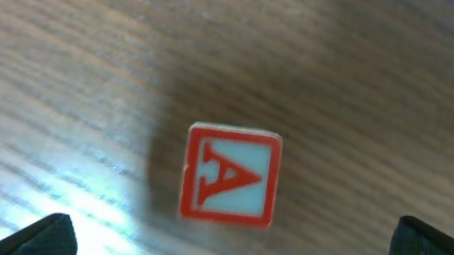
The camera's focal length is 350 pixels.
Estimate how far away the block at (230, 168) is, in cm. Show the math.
Actual size ~ 3.0 cm
Edge pixels: (224, 222), (236, 127)
Apparent size = sqrt((236 - 224)**2 + (222 - 127)**2) = 96 px
Depth = focal length * actual size / apparent size = 350 * 3.0 / 96 = 10.9 cm
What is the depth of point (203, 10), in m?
0.14
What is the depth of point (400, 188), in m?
0.14
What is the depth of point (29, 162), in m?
0.13
